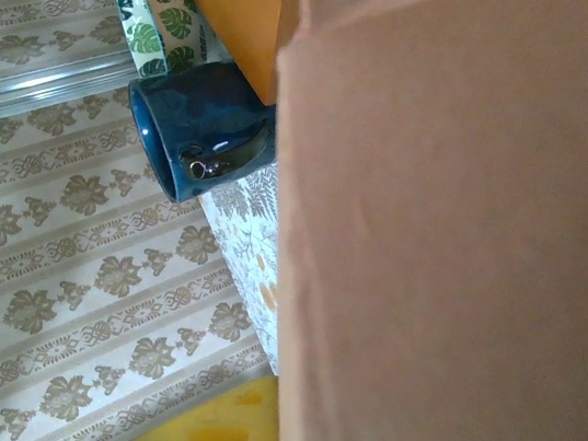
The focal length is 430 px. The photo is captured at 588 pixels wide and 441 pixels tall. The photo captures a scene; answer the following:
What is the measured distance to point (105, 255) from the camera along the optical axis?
0.669 metres

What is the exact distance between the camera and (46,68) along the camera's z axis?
2.129ft

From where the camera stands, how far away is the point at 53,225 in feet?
2.136

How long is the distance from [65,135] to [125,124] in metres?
0.096

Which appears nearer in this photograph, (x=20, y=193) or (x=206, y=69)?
(x=206, y=69)

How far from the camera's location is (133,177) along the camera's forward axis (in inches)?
27.75

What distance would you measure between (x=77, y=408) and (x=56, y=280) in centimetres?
19.6

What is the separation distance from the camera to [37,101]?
26.16 inches

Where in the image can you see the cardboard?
(451,246)

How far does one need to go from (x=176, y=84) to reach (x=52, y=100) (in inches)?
20.41

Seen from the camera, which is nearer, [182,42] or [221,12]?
[221,12]

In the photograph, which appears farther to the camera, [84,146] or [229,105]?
[84,146]

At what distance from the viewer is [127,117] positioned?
28.31 inches

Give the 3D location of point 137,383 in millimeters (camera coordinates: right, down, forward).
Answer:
(-245, 255, 650)

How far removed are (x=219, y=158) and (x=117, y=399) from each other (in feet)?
1.767

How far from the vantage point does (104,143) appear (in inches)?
27.52

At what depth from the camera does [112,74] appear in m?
0.705

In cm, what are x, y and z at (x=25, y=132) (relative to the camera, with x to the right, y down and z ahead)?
(-42.5, -13.9, 66.1)
